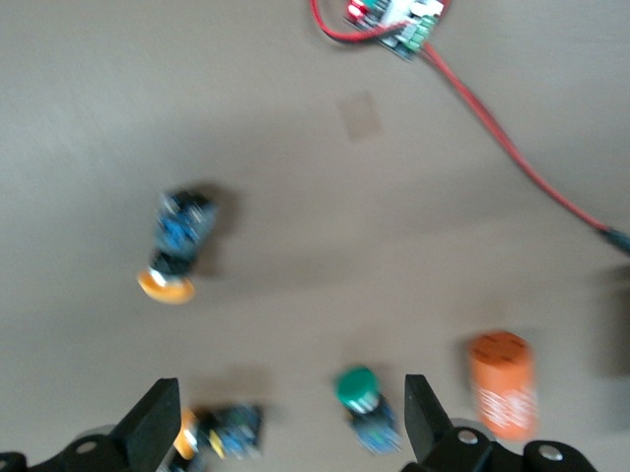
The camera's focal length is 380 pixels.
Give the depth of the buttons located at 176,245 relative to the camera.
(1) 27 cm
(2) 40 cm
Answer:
1
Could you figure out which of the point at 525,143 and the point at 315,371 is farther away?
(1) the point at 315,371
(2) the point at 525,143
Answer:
1
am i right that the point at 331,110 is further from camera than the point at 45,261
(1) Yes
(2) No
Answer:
2
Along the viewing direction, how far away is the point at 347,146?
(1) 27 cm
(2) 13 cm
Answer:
1
